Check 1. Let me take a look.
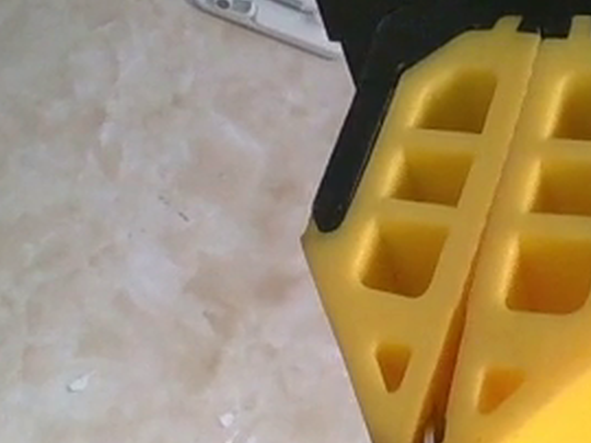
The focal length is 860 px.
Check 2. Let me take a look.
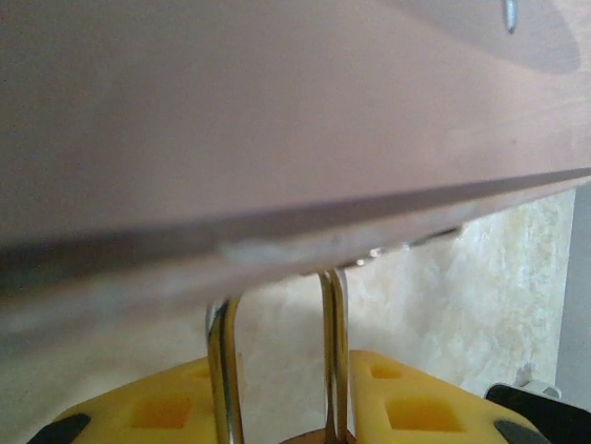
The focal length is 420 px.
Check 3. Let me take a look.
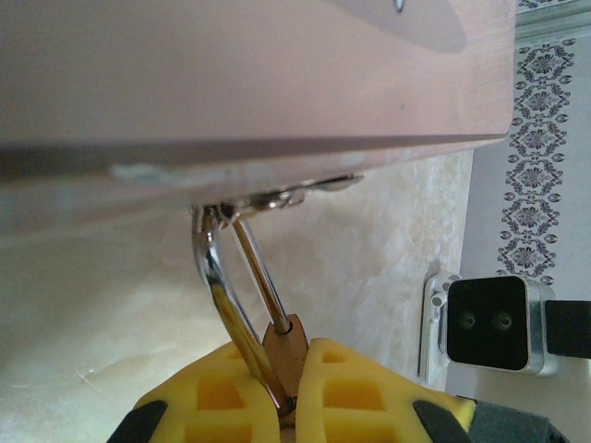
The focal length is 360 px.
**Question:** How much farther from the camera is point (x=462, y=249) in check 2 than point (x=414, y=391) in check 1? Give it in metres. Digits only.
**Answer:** 0.151

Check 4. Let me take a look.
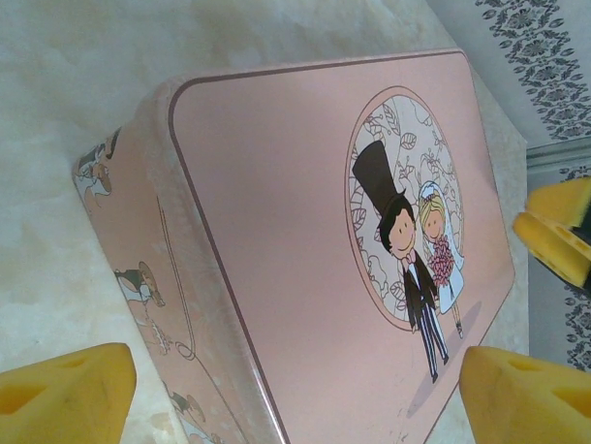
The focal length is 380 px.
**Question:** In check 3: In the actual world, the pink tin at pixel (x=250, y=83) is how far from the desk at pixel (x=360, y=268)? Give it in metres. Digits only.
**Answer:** 0.210

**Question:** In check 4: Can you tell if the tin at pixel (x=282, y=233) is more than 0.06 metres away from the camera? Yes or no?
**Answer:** Yes.

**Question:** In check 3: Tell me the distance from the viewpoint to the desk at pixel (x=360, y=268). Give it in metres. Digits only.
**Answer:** 0.241

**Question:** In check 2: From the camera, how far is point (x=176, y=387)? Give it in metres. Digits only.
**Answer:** 0.073

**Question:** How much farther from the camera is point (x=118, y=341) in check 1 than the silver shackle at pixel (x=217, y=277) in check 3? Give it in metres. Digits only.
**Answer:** 0.390

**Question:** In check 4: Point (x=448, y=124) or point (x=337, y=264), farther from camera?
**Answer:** point (x=448, y=124)

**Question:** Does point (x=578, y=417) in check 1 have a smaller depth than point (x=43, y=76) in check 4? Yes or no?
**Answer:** Yes.

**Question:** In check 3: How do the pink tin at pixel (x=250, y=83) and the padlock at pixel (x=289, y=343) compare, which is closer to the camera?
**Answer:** pink tin

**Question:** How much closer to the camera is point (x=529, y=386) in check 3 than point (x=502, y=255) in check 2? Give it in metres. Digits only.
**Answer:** 0.158

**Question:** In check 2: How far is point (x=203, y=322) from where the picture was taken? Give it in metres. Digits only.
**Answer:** 0.118

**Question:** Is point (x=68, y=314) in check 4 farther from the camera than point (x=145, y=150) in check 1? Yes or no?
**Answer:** No.

